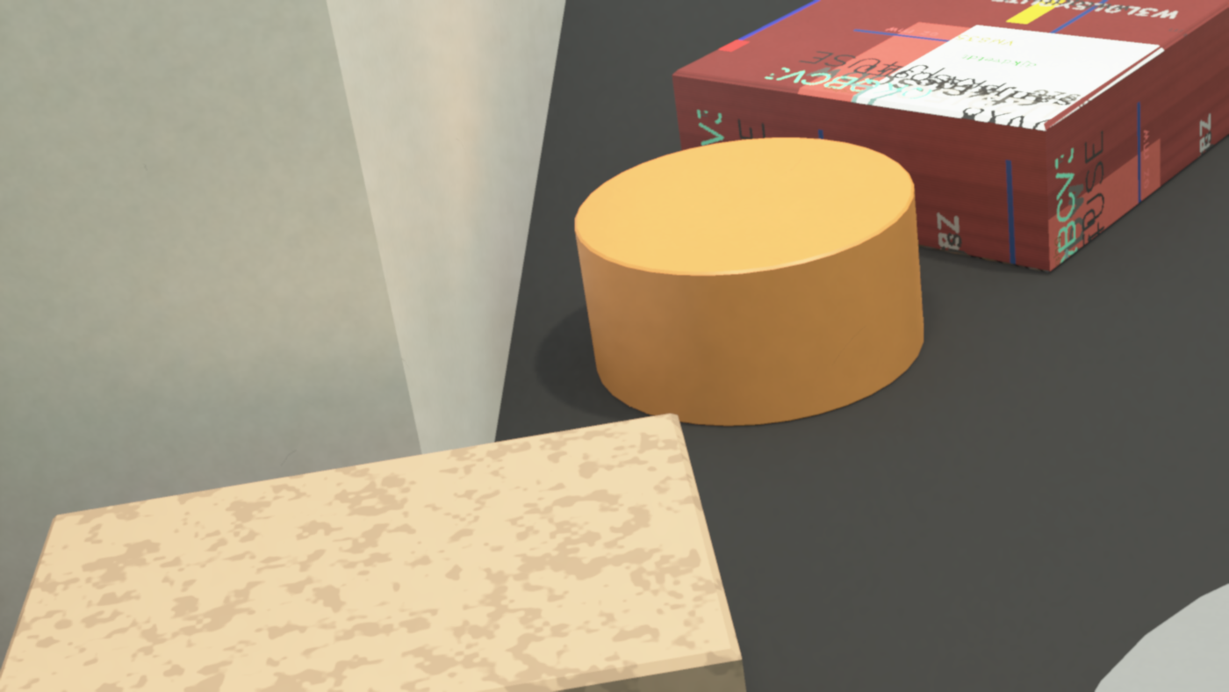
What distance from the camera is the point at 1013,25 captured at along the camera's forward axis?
34.4cm

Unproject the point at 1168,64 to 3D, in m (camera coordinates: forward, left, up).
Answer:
(0.326, -0.098, 0.050)

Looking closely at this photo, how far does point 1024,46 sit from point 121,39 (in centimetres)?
18.4

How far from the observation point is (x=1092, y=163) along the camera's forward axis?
0.313m

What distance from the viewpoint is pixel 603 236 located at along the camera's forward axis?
284mm

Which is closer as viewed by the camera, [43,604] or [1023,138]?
[43,604]

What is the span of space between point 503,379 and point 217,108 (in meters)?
0.104

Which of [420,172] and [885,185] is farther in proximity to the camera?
[885,185]

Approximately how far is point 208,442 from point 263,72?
0.159 feet

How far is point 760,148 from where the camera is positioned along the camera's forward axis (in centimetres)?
30.8

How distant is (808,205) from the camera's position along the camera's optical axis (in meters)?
0.284

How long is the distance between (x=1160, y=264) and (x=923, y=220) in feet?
0.134

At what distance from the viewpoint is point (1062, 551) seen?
0.238 m

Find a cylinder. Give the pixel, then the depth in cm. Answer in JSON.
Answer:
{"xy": [752, 280], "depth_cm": 26.7}

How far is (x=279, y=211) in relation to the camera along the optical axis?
0.693 ft

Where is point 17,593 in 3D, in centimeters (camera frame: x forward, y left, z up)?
(23.6, 7.6, -3.2)

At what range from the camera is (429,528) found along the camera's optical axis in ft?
0.630

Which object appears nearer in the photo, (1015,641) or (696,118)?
(1015,641)
